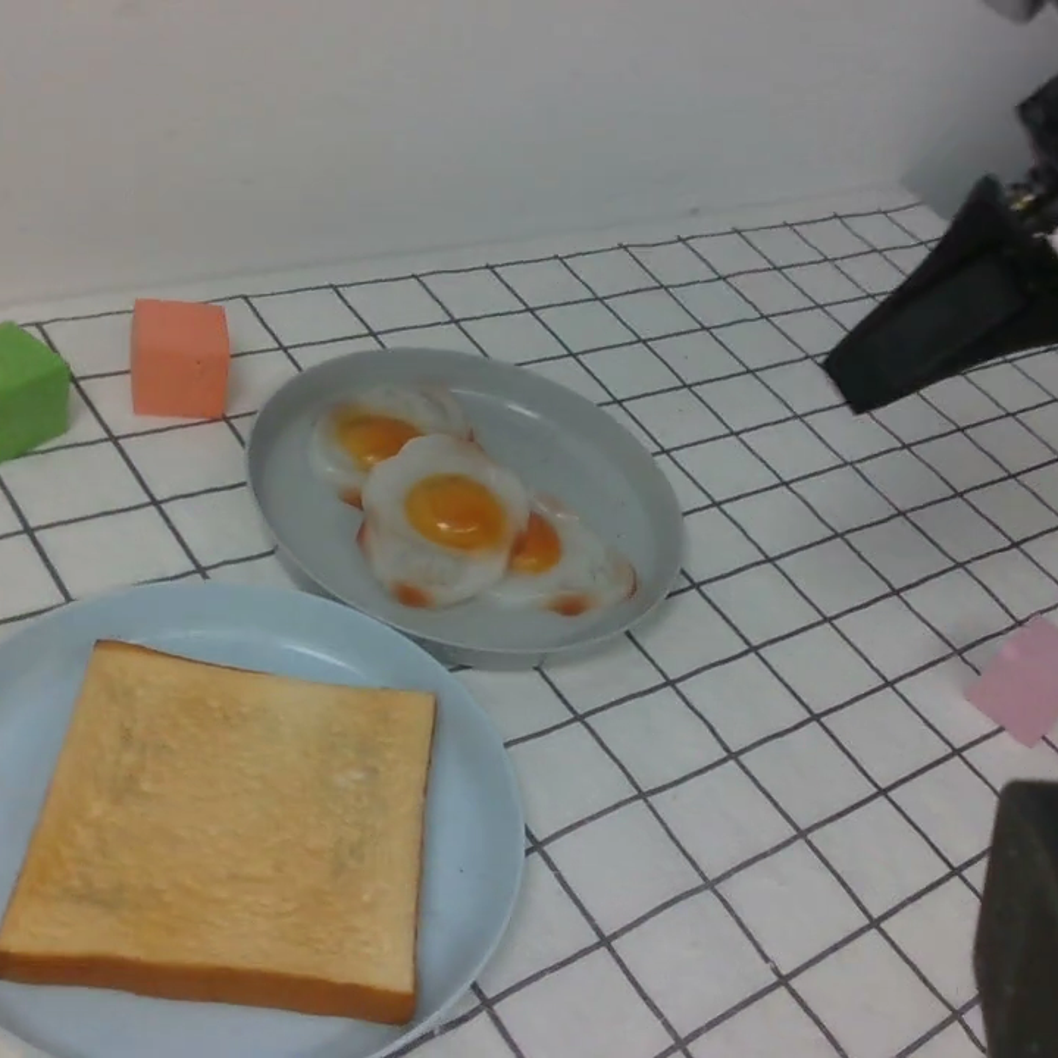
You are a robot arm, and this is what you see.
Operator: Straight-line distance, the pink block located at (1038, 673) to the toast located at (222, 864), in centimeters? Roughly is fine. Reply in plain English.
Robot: distance from the pink block located at (1038, 673) to the toast located at (222, 864) is roughly 37 centimeters
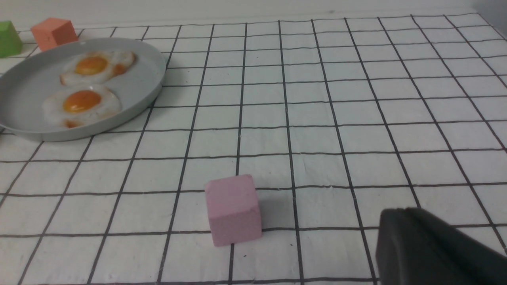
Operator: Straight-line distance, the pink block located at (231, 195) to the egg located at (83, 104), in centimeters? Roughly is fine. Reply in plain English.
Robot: distance from the pink block located at (231, 195) to the egg located at (83, 104) is roughly 22 centimeters
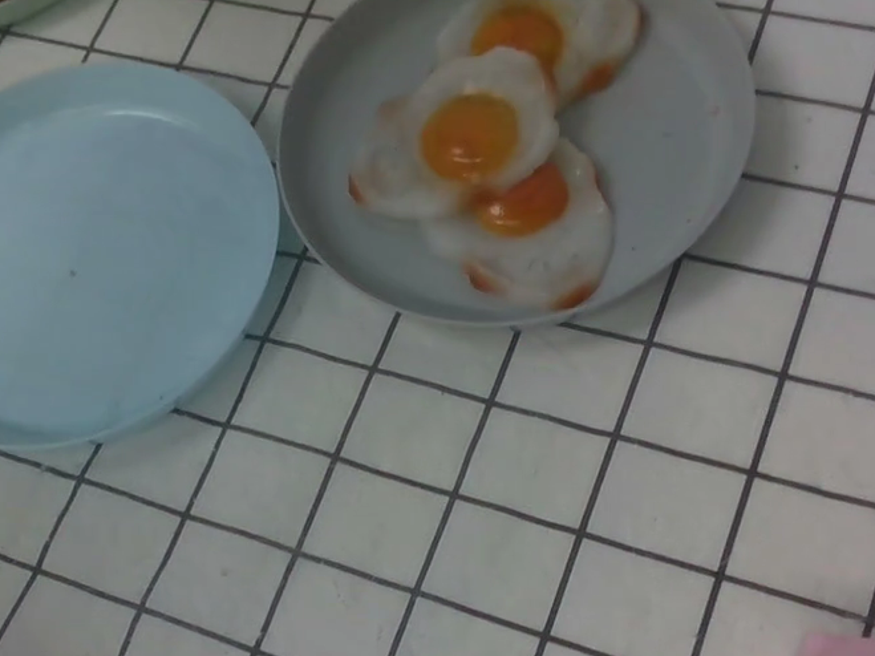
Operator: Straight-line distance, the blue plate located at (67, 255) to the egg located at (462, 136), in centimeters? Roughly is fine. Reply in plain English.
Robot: distance from the blue plate located at (67, 255) to the egg located at (462, 136) is roughly 18 centimeters
